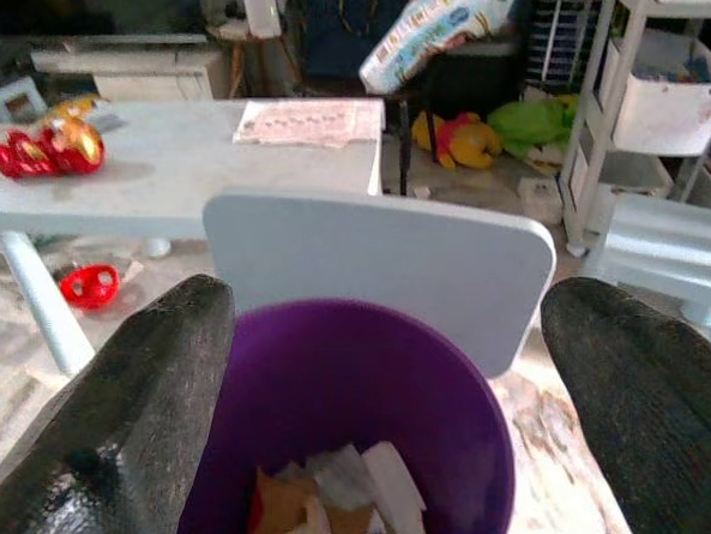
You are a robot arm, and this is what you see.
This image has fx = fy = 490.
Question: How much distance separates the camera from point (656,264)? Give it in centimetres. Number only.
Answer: 97.3

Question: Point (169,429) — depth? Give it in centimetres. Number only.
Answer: 6.8

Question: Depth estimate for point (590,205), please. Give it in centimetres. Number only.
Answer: 134.9

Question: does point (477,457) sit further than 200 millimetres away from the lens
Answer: Yes

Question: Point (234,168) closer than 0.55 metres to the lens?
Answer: No

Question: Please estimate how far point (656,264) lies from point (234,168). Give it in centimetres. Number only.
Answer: 85.3

